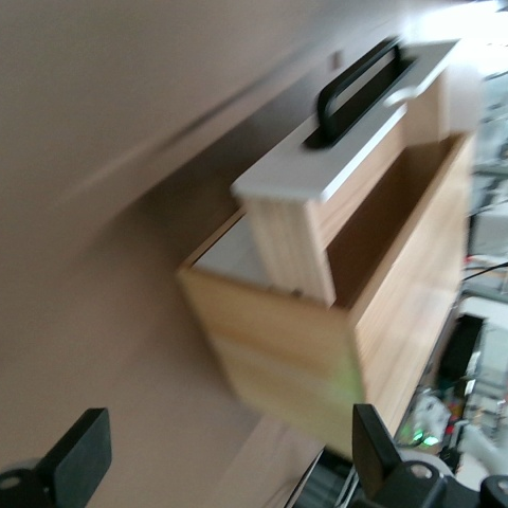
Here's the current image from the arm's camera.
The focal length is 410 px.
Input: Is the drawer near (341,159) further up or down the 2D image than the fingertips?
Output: In the 2D image, the drawer near (341,159) appears further up.
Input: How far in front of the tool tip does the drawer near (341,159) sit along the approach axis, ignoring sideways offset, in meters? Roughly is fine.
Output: 0.14 meters forward.
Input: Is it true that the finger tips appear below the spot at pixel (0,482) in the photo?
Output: No.
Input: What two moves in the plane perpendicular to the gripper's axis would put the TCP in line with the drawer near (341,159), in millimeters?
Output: You'd move 69 millimeters right and 122 millimeters up.
